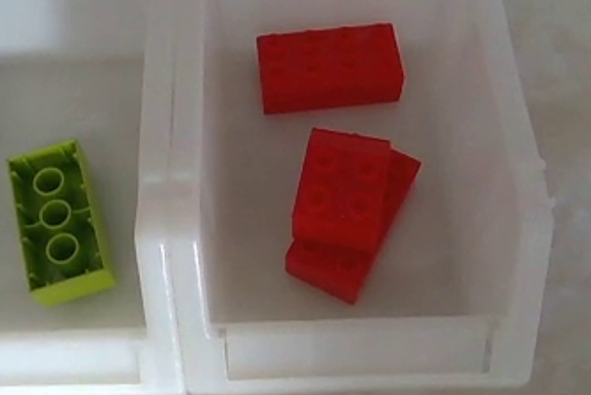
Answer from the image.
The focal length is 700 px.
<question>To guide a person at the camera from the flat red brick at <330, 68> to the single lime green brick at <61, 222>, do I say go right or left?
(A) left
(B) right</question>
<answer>A</answer>
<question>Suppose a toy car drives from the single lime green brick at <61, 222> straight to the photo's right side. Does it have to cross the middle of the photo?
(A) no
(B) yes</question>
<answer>B</answer>
